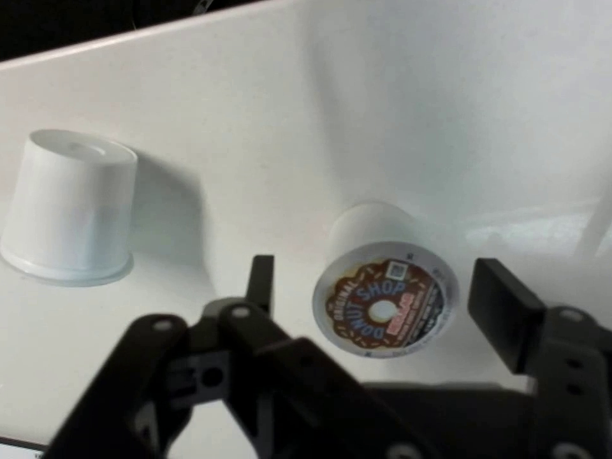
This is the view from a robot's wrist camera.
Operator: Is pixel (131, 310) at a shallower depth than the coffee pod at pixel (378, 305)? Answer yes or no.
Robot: no
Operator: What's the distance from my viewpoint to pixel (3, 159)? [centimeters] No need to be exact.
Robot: around 18 centimeters
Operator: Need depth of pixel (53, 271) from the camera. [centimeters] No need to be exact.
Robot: around 15 centimeters
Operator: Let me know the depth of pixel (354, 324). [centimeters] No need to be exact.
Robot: around 15 centimeters
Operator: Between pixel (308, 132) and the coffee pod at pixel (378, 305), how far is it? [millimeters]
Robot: around 70 millimeters
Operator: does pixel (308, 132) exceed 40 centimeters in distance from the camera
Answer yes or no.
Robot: no
